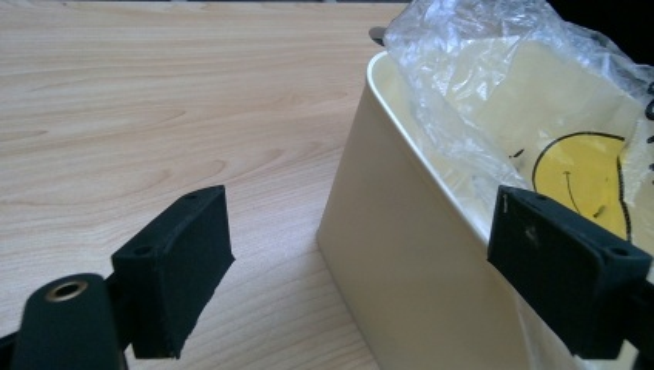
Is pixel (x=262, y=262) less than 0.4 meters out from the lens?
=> Yep.
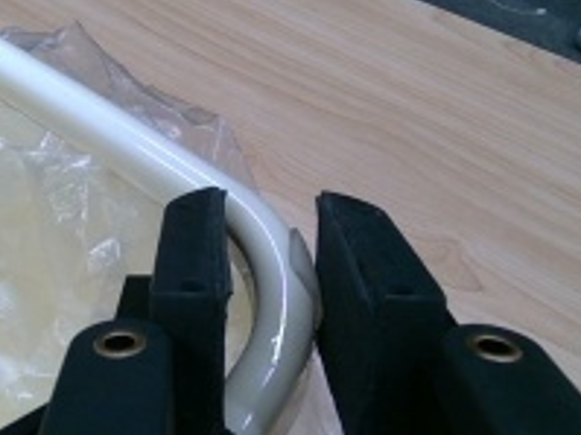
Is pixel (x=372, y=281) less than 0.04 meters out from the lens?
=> Nope.
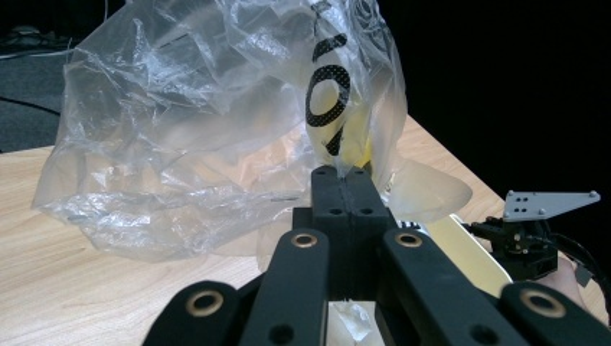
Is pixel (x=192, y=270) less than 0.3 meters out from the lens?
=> Nope.
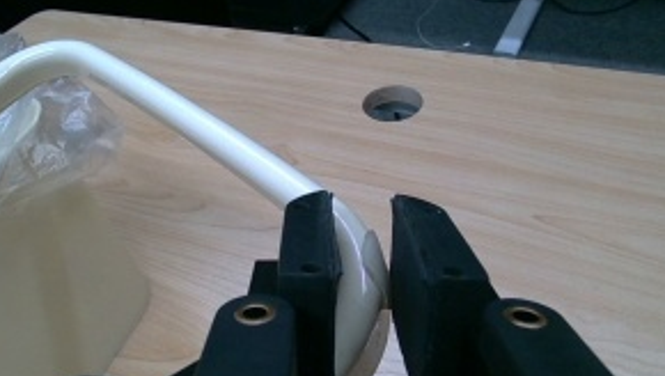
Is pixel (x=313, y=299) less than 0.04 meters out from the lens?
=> Nope.
